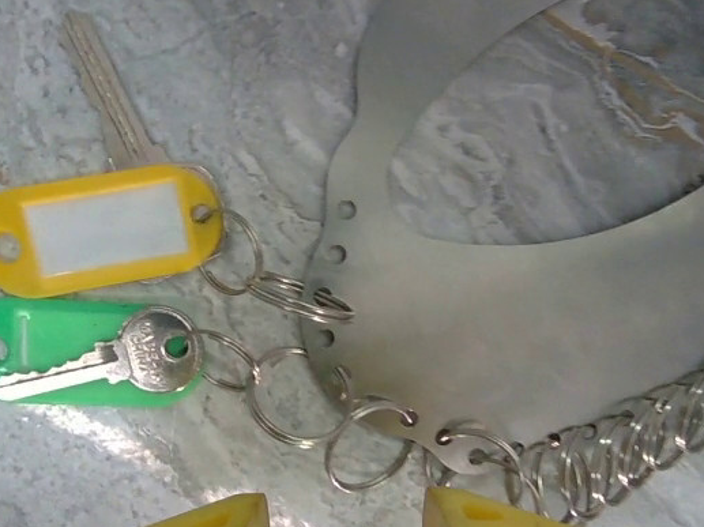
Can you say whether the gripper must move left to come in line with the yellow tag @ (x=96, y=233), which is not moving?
yes
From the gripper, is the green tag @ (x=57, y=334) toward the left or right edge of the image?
left
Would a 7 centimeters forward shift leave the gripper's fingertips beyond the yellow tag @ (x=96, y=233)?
yes
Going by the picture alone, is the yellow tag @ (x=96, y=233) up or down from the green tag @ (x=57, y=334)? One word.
up
